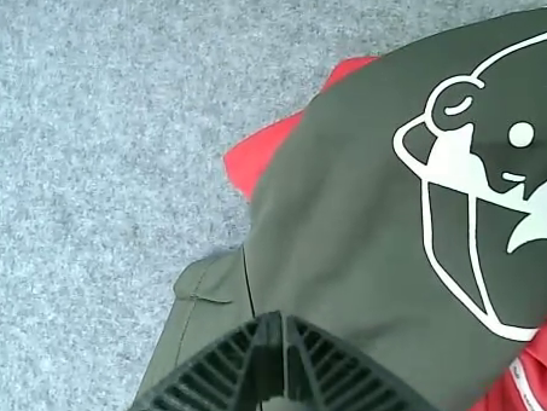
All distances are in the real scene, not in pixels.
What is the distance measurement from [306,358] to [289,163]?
6.36 inches

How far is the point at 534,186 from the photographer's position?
0.212 m

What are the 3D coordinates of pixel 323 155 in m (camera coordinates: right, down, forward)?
(0.023, -0.023, 0.254)

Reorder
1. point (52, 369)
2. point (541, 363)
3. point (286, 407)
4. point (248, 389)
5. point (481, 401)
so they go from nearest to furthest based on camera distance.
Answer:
1. point (248, 389)
2. point (541, 363)
3. point (481, 401)
4. point (286, 407)
5. point (52, 369)

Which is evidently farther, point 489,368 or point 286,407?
point 286,407

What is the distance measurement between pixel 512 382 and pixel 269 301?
116 millimetres

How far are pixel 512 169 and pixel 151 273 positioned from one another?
0.214 m

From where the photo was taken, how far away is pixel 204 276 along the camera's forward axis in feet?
0.987

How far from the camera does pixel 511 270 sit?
210mm

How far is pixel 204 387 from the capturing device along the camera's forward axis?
10.2cm

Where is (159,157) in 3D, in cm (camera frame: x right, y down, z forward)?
(-6.9, -2.9, 33.9)

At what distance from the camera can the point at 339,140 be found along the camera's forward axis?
9.84 inches

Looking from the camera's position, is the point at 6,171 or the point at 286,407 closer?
the point at 286,407

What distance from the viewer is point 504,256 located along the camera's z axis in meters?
0.215

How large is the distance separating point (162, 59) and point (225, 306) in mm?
159

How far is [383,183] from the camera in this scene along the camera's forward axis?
24.1cm

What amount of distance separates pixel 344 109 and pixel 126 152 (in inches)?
6.22

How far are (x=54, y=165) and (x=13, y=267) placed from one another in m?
0.072

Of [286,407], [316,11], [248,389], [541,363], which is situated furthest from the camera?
[316,11]

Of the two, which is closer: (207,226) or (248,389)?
(248,389)

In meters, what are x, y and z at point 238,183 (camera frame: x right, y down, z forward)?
(-0.019, -0.012, 0.300)

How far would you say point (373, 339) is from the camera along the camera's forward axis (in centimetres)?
23.8

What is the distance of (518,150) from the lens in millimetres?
217
